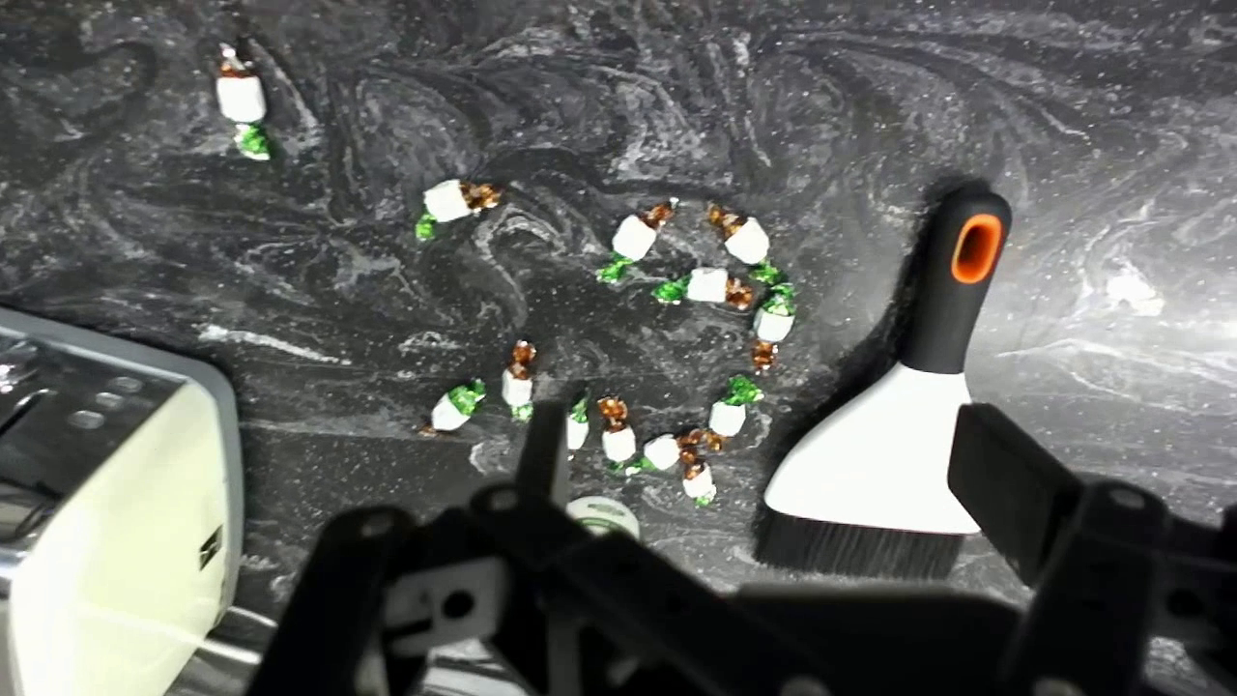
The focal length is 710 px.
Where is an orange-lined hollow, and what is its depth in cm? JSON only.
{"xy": [977, 249], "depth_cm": 37.9}
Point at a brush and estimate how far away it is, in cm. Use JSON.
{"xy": [865, 518], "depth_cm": 46.9}
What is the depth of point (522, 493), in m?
0.118
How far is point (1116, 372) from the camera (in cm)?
43.5
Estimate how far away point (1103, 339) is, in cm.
42.5
